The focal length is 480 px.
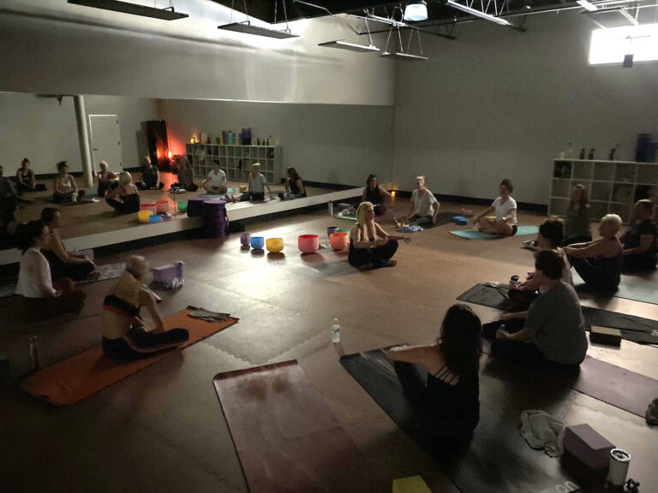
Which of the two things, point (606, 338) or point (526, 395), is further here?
point (606, 338)

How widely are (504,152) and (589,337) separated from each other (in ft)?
23.3

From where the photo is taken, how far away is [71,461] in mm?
2904

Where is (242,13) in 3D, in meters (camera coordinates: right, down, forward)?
(-1.48, -3.97, 8.14)

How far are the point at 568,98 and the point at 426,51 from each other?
3489 mm

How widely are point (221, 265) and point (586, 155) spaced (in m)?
7.62

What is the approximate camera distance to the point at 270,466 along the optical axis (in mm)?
2812

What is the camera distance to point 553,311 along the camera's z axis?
3572mm

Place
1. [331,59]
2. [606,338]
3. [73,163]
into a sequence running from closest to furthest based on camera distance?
[606,338]
[73,163]
[331,59]

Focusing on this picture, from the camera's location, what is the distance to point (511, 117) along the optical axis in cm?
1049

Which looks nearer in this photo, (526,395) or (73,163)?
(526,395)

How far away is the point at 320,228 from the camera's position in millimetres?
9109

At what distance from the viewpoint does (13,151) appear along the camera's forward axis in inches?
277

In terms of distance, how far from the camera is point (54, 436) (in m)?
3.15

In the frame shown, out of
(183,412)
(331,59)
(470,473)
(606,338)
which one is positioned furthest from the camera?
(331,59)

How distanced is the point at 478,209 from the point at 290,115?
487cm

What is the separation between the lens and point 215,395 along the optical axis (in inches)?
141

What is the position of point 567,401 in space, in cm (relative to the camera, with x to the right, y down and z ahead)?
(171, 112, 344)

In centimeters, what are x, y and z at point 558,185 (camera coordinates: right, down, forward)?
(481, -128, 1004)

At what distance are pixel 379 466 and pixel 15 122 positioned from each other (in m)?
7.00

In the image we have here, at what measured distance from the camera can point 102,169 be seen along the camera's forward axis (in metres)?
8.29

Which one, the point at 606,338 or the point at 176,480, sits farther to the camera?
the point at 606,338

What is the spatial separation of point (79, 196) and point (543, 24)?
951 cm
